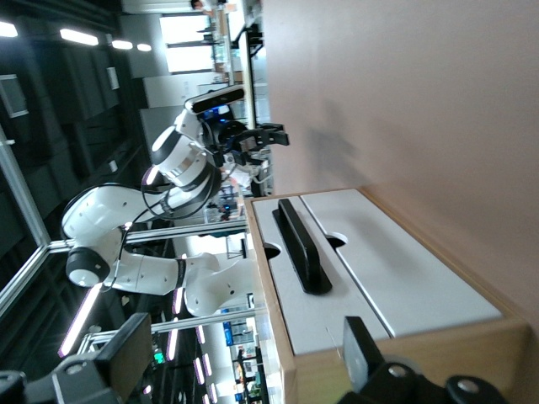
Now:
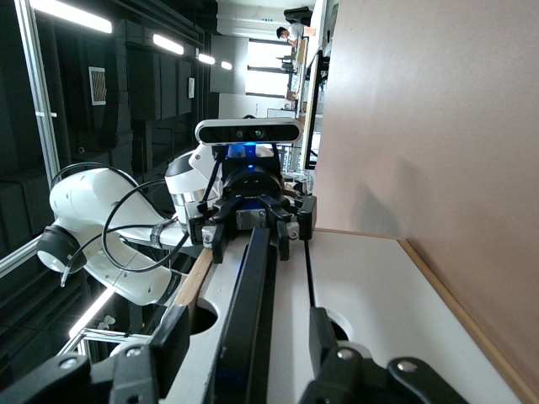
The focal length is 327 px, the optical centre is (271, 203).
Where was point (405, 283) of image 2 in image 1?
[366, 210]
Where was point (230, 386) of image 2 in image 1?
[314, 258]
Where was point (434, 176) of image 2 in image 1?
[370, 146]
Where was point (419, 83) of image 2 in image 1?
[350, 86]
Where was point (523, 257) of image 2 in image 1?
[415, 184]
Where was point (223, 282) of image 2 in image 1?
[274, 233]
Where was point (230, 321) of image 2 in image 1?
[299, 237]
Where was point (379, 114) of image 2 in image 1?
[324, 101]
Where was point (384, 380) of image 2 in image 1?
on the gripper
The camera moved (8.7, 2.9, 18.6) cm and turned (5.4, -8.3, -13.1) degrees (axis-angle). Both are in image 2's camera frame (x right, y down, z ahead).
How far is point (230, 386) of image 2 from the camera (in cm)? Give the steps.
Same point in image 1: (314, 258)
Lens distortion: small
With the camera's turn undone = (314, 258) rotated by (-5.4, 8.3, 13.1) degrees = (347, 306)
Parallax in x = 347 − 230 = 117 px
Pixels from centre = 347 − 271 = 76 px
Depth = (focal length × move right − pixels from centre × move ahead) / parallax = (327 × 8.7 − 76 × 18.6) / 117 = (2844.9 − 1413.6) / 117 = 1431.3 / 117 = 12.2 cm
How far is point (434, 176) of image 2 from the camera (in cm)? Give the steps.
Same point in image 1: (370, 146)
Lens distortion: small
With the camera's turn undone = (370, 146) rotated by (-5.4, 8.3, 13.1) degrees = (431, 205)
Parallax in y = 205 − 176 = 29 px
Pixels from centre = 205 − 203 = 2 px
Depth = (focal length × move down − pixels from centre × move ahead) / parallax = (327 × 2.9 − 2 × 18.6) / 29 = (948.3 − 37.2) / 29 = 911.1 / 29 = 31.4 cm
